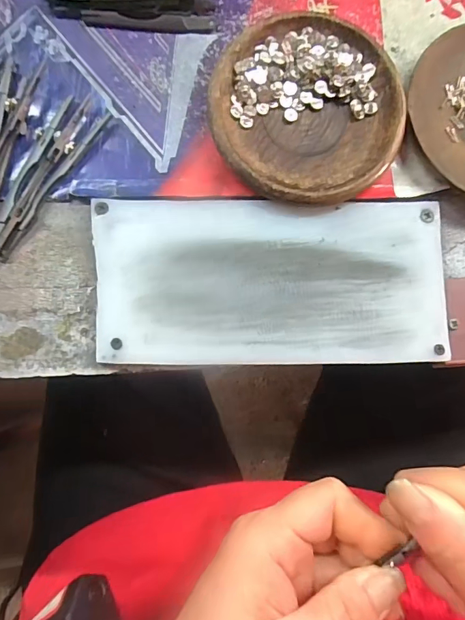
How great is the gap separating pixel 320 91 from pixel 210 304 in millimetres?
144

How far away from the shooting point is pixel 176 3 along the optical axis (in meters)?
0.258

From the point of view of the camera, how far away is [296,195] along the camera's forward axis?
0.236 metres

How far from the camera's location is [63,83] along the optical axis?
255 mm

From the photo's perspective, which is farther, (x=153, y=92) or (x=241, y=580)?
(x=153, y=92)

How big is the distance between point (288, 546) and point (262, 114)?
225mm

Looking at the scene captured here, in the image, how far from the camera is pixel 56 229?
24.4cm

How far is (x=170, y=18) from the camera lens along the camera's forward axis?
0.844 ft

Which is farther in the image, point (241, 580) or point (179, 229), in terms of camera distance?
point (179, 229)

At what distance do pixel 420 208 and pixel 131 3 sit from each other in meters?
0.210

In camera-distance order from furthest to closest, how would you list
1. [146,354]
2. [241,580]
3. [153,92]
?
[153,92]
[146,354]
[241,580]

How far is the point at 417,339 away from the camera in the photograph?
0.241m

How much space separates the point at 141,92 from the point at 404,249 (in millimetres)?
182

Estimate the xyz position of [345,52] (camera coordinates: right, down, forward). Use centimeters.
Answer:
(6.7, -15.4, 25.5)

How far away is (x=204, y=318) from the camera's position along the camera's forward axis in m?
0.236

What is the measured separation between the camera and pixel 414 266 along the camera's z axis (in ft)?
0.811

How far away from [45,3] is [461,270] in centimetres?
30.1

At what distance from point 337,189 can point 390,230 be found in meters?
0.040

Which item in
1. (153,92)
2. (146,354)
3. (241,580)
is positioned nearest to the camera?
(241,580)

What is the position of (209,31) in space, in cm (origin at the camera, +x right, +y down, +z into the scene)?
(-1.4, -17.3, 26.5)

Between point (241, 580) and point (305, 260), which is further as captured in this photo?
point (305, 260)

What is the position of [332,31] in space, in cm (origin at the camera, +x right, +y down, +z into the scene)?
(5.9, -16.6, 25.4)

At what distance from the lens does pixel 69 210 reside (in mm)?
247
